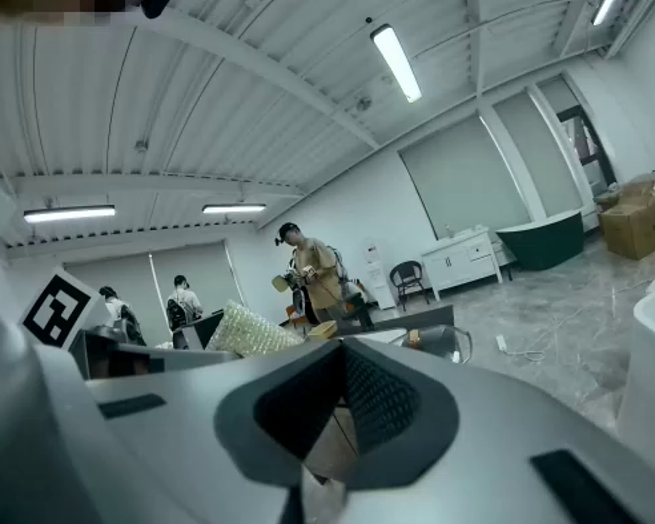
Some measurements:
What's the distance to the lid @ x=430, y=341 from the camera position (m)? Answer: I'd say 0.59m.
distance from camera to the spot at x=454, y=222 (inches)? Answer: About 114in from the camera.
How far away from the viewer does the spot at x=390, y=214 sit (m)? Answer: Its depth is about 3.46m.
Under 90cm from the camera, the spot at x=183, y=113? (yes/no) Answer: no
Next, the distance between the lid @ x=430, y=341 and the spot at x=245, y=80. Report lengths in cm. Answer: The distance is about 231cm.
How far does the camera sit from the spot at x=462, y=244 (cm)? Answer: That's 240cm.
